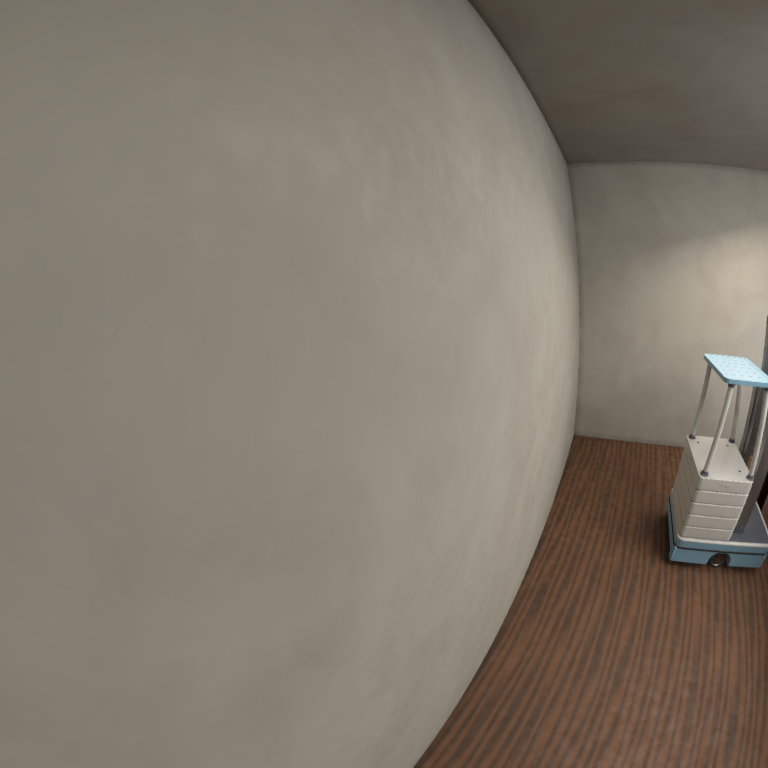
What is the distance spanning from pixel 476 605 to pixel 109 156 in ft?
4.07

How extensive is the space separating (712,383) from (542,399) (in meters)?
2.41

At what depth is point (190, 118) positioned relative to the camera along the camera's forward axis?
0.637 ft

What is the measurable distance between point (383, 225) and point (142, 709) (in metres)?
0.57

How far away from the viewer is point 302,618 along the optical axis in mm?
341

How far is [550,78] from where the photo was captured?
1.10 m

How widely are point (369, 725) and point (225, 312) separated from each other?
78.3cm

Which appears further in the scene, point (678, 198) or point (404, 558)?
point (678, 198)

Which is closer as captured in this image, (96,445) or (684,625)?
(96,445)

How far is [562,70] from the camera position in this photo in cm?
101.5

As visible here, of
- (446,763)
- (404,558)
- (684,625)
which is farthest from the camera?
(684,625)

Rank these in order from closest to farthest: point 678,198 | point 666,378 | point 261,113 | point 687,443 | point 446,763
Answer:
point 261,113 < point 446,763 < point 687,443 < point 678,198 < point 666,378

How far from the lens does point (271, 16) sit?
8.52 inches

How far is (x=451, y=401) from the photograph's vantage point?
0.60 metres

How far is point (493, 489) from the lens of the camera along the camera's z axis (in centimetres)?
88.6

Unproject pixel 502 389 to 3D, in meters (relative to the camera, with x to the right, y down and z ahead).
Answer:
(0.293, 0.014, 0.857)

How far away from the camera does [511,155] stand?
2.922 feet

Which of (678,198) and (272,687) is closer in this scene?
(272,687)

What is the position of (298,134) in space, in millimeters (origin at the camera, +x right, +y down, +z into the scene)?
(-82, -241, 283)

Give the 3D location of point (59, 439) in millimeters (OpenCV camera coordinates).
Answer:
(-199, 34, 155)

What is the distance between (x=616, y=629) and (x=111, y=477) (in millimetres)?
2025

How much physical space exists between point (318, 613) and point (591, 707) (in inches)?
59.48

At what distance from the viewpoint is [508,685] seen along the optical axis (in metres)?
1.11
